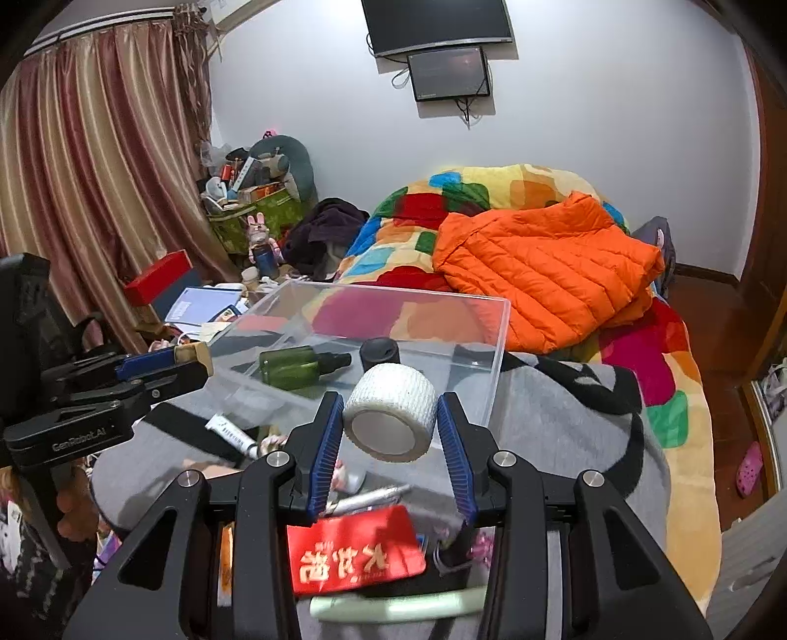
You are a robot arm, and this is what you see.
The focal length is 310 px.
Query: The green bottle near (x=296, y=368) is how far from the camera?
Result: 27.5 cm
Query: Does the white tape roll measure wider than 5 cm across? Yes or no?
Result: No
Query: Quick one: depth of the white tape roll?
Result: 10.4 cm
Query: How wide is the green bottle near (x=296, y=368), for grasping purposes?
Result: 3.8 cm
